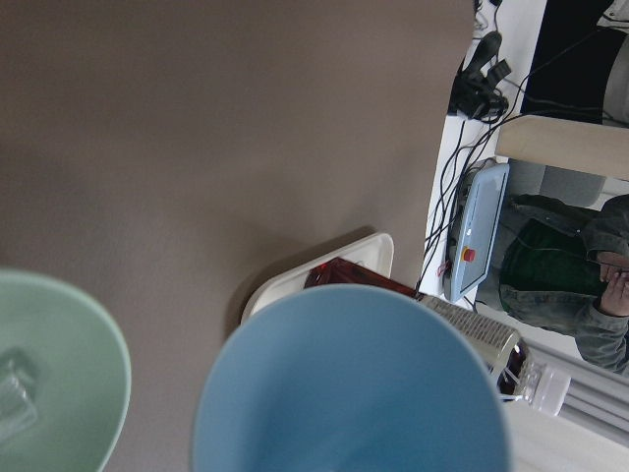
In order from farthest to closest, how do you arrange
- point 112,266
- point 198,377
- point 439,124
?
point 439,124 → point 198,377 → point 112,266

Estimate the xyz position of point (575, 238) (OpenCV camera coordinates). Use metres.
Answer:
(0.768, -0.001, 1.346)

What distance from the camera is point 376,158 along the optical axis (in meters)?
0.44

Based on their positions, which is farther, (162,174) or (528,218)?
(528,218)

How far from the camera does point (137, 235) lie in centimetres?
25.8

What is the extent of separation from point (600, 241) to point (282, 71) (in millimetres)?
1235

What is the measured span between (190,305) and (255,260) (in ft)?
0.20

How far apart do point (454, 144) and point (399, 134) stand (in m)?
0.41

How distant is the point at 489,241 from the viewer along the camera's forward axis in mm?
1122

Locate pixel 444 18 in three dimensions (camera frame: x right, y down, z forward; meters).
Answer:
(0.130, -0.222, 0.459)

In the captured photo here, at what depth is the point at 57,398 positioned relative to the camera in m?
0.23

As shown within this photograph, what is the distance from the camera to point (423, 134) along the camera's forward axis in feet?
1.63

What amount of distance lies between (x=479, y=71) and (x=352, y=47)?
326 mm

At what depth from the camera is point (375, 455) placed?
0.17 m

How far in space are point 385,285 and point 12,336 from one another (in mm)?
253

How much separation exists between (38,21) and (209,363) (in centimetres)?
23.9

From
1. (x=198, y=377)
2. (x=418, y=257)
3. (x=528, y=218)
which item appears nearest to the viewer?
(x=198, y=377)

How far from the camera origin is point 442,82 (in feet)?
1.64

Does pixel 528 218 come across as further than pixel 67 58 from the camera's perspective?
Yes

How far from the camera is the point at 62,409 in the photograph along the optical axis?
8.82 inches

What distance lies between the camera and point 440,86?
1.629 ft

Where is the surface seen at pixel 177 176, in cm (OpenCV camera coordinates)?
(-8.0, -3.6, 26.8)

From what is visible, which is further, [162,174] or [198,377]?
[198,377]
